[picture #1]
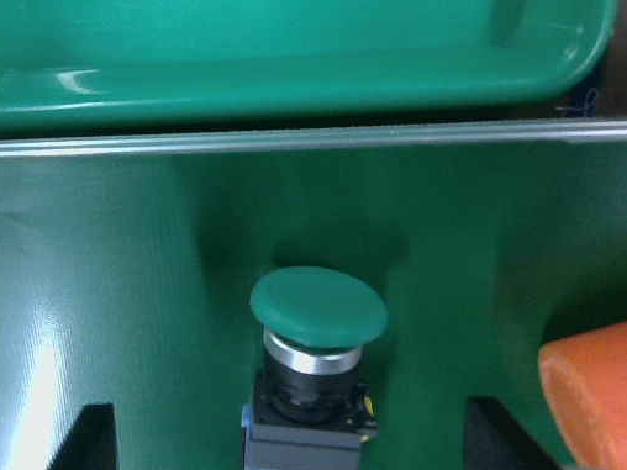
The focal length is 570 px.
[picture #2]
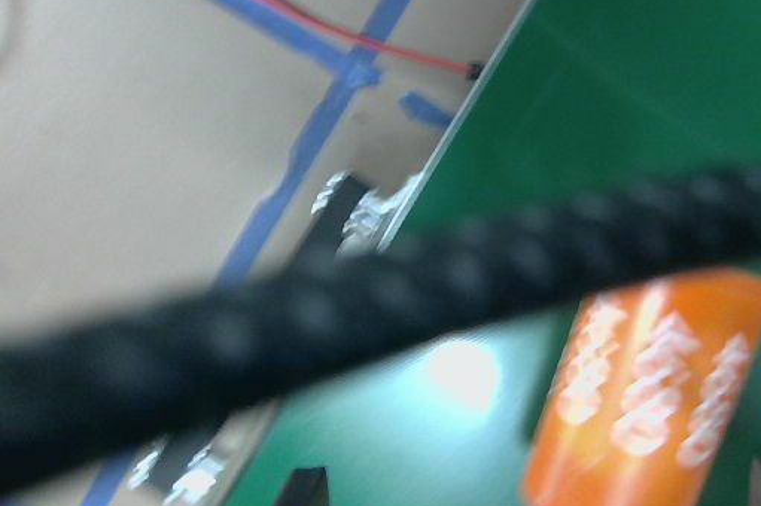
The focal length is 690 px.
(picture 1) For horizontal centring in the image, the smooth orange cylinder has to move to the left.
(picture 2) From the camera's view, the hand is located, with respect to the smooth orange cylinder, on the left.
